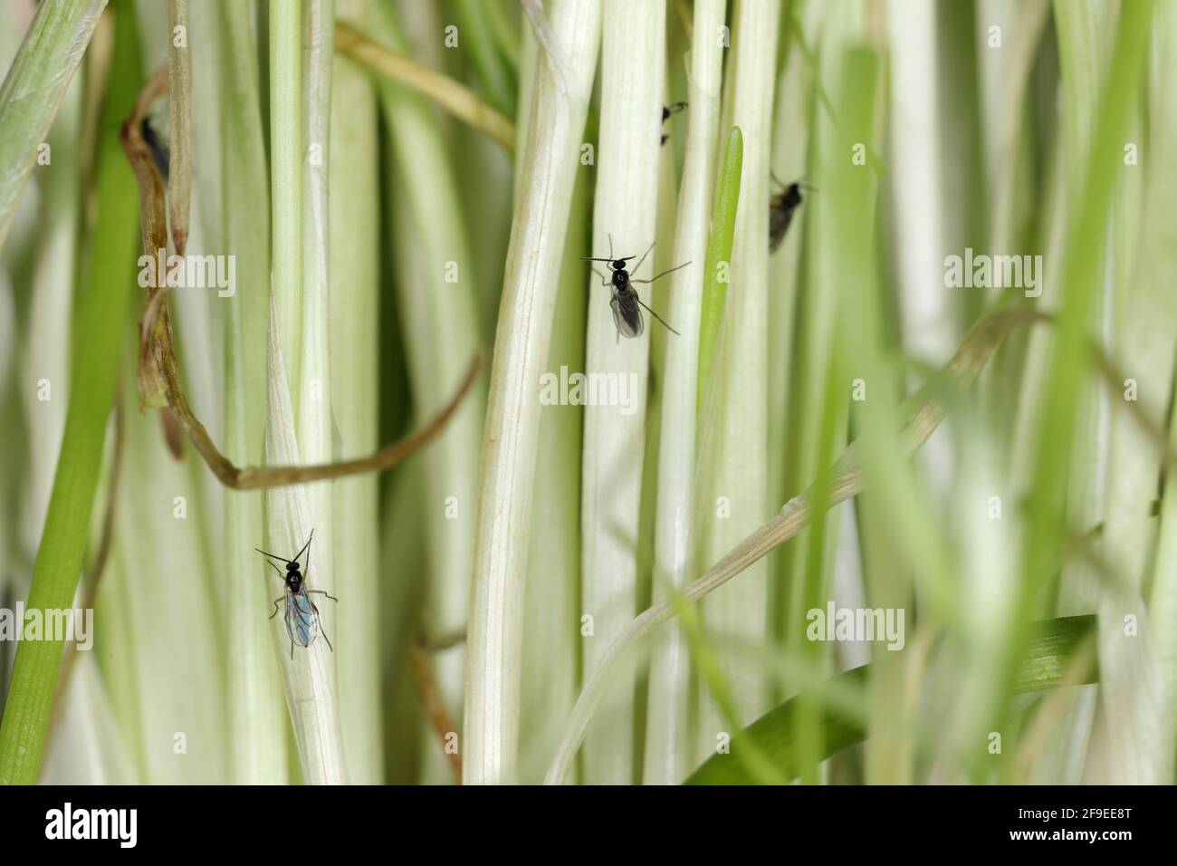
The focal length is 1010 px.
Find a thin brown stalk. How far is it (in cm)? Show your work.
Pixel: (166, 363)
Endpoints: (120, 137), (325, 476)
Size in pixels = sqrt((325 - 120)**2 + (476 - 137)**2) = 396 px
Physical size ~ 1.3 cm
Distance from the camera = focal length * physical size / size in pixels = 1010 * 1.3 / 396 = 3.3 cm
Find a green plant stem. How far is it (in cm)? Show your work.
Pixel: (852, 728)
Endpoints: (686, 782), (1093, 630)
Size in pixels = sqrt((1093 - 686)**2 + (782 - 630)**2) = 434 px
Physical size ~ 1.5 cm
Distance from the camera = focal length * physical size / size in pixels = 1010 * 1.5 / 434 = 3.5 cm
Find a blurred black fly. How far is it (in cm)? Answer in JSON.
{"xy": [299, 600], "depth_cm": 3.5}
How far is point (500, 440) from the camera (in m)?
0.035
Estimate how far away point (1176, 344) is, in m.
0.037
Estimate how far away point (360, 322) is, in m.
0.040
